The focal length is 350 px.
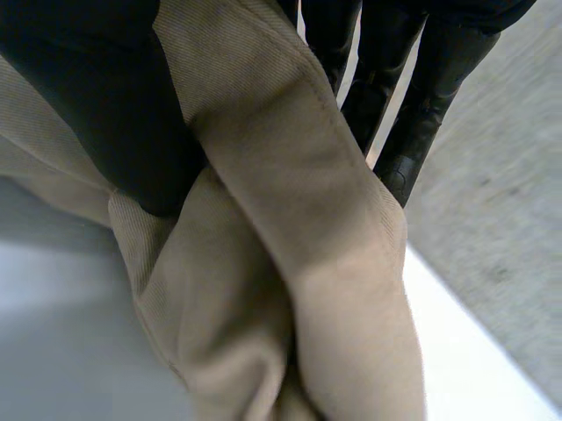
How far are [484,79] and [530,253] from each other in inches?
10.66

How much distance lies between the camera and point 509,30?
518 mm

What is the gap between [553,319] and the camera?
0.469 metres

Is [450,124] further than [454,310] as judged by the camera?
Yes

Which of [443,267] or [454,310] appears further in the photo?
[443,267]

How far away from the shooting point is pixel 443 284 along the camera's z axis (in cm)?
53.8

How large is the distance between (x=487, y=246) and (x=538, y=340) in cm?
14.1

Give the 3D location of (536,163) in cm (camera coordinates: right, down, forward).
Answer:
(37.0, -6.3, 49.0)

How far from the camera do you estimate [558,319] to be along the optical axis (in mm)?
466

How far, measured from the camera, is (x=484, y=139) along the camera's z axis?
527mm

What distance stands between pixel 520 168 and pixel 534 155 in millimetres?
25

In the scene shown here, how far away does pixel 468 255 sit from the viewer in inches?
20.88

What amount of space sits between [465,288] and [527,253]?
0.324 ft

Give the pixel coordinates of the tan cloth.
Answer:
(290, 255)

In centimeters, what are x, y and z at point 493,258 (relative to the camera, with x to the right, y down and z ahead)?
(32.2, 7.6, 51.2)

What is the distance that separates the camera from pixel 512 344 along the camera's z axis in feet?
1.618

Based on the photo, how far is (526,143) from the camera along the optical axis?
498mm
